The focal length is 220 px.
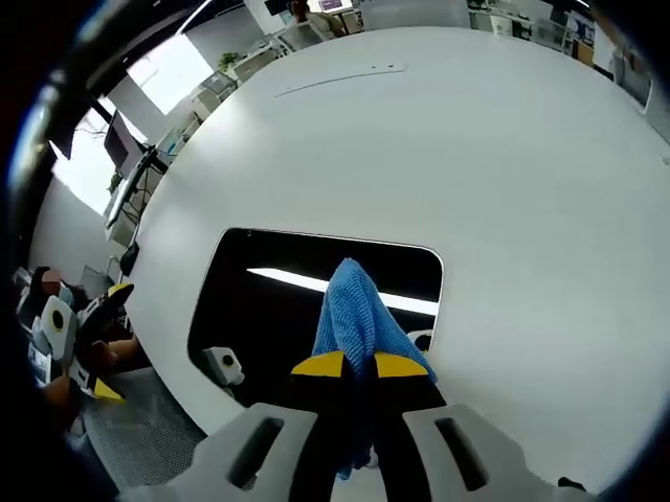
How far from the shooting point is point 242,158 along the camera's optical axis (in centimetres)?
29.8

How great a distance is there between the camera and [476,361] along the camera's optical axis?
0.11 meters

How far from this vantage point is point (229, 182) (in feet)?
0.91

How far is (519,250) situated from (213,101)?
4.46 metres

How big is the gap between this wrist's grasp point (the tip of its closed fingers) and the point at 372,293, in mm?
37

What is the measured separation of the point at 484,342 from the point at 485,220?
0.09 m

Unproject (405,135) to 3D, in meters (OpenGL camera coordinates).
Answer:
(0.062, 0.126, -0.202)

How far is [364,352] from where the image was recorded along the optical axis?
97 mm

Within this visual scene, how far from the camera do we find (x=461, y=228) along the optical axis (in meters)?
0.14

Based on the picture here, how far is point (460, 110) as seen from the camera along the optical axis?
0.645ft

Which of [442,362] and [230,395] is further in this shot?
[230,395]

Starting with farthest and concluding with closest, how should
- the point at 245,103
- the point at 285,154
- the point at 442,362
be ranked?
the point at 245,103 > the point at 285,154 > the point at 442,362

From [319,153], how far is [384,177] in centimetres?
9.1

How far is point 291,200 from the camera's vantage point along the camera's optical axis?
0.21m

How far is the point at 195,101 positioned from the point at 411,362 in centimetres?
477.1

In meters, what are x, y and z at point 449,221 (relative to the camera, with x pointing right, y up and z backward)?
(0.076, 0.025, -0.150)

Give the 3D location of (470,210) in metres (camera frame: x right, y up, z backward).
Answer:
(0.094, 0.034, -0.147)

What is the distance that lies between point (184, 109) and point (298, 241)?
4843mm

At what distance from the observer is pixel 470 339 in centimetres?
11.4

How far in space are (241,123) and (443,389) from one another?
55.5 cm

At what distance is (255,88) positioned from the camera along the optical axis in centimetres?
53.6

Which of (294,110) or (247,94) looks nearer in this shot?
(294,110)

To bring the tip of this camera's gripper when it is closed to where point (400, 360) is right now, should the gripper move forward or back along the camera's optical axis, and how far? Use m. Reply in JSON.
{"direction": "back", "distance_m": 0.036}

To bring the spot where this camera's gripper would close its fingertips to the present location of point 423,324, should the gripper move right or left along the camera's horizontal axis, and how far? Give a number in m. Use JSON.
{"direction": "right", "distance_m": 0.036}

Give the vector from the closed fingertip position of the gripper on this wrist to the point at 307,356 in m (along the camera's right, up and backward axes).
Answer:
(-0.039, -0.015, -0.012)

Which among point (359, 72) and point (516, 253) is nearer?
point (516, 253)

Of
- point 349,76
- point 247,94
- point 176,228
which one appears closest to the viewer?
point 176,228
